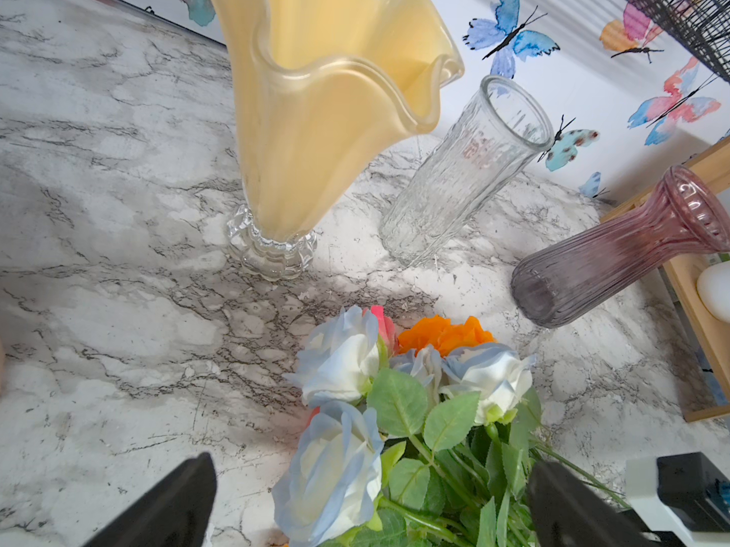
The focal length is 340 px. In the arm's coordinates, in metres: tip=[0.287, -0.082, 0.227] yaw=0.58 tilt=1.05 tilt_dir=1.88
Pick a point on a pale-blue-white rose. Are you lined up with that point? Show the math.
Pale-blue-white rose: pixel (327, 489)
Where the gripper would land if lowered straight down: (279, 485)
Error right in the image ≈ 0.020 m
Error up in the image ≈ -0.002 m
Image right, in the arm's axes = (cos(yaw), sin(yaw)) = (cos(0.58), sin(0.58)) = (0.836, 0.548)
Image up, in the arm's axes = (-sin(yaw), cos(yaw)) = (-0.548, 0.836)
Move = error right × image right + error up × image up = 0.020 × (0.836, 0.548) + (-0.002) × (-0.548, 0.836) = (0.018, 0.009) m
Target = tip + move = (0.287, -0.082) + (0.018, 0.009) = (0.305, -0.073) m
Distance to move = √(0.018² + 0.009²) = 0.02012 m
Lined up (within 0.02 m)? 0.02012 ≥ 0.02, so no
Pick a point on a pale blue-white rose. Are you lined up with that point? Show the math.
Pale blue-white rose: pixel (485, 369)
Where the gripper would land if lowered straight down: (279, 485)
Error right in the image ≈ 0.118 m
Error up in the image ≈ 0.063 m
Image right, in the arm's axes = (cos(yaw), sin(yaw)) = (cos(0.58), sin(0.58)) = (0.836, 0.548)
Image up, in the arm's axes = (-sin(yaw), cos(yaw)) = (-0.548, 0.836)
Move = error right × image right + error up × image up = 0.118 × (0.836, 0.548) + 0.063 × (-0.548, 0.836) = (0.064, 0.117) m
Target = tip + move = (0.287, -0.082) + (0.064, 0.117) = (0.351, 0.035) m
Distance to move = √(0.064² + 0.117²) = 0.133 m
Lined up (within 0.02 m)? 0.133 ≥ 0.02, so no
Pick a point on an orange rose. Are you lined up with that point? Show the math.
Orange rose: pixel (431, 331)
Where the gripper would land if lowered straight down: (279, 485)
Error right in the image ≈ 0.131 m
Error up in the image ≈ 0.118 m
Image right, in the arm's axes = (cos(yaw), sin(yaw)) = (cos(0.58), sin(0.58)) = (0.836, 0.548)
Image up, in the arm's axes = (-sin(yaw), cos(yaw)) = (-0.548, 0.836)
Move = error right × image right + error up × image up = 0.131 × (0.836, 0.548) + 0.118 × (-0.548, 0.836) = (0.045, 0.170) m
Target = tip + move = (0.287, -0.082) + (0.045, 0.170) = (0.332, 0.088) m
Distance to move = √(0.045² + 0.170²) = 0.176 m
Lined up (within 0.02 m)? 0.176 ≥ 0.02, so no
